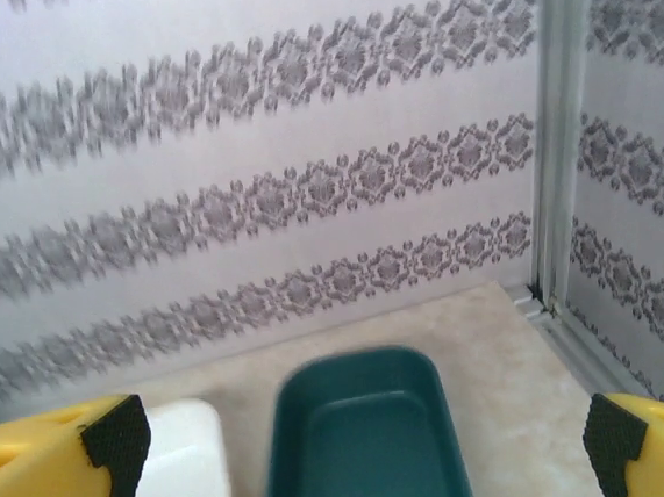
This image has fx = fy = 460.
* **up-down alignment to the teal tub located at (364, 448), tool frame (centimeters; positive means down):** 31.9
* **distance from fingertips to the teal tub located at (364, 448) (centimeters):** 41.2
